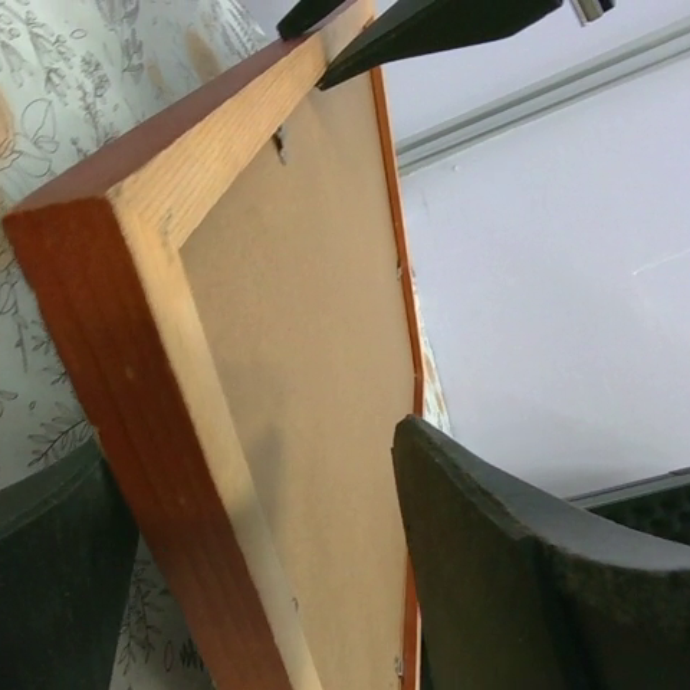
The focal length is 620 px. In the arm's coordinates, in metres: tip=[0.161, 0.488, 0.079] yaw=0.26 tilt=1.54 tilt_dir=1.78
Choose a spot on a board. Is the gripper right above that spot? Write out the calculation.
Board: at (209, 247)
Where the gripper would land: (257, 431)
Gap right in the image ≈ -0.038 m
Gap up in the image ≈ 0.024 m
Image right, in the arm's axes = (cos(yaw), sin(yaw)) = (cos(0.26), sin(0.26)) = (0.966, 0.257)
Image up, in the arm's axes = (-sin(yaw), cos(yaw)) = (-0.257, 0.966)
Move = gap right × image right + gap up × image up = -0.038 × (0.966, 0.257) + 0.024 × (-0.257, 0.966) = (-0.043, 0.013) m
New position = tip + move = (0.161, 0.488) + (-0.043, 0.013) = (0.118, 0.501) m
Distance to move = √((-0.043)² + 0.013²) = 0.045 m
Lined up (within 0.02 m)? 0.045 ≥ 0.02, so no
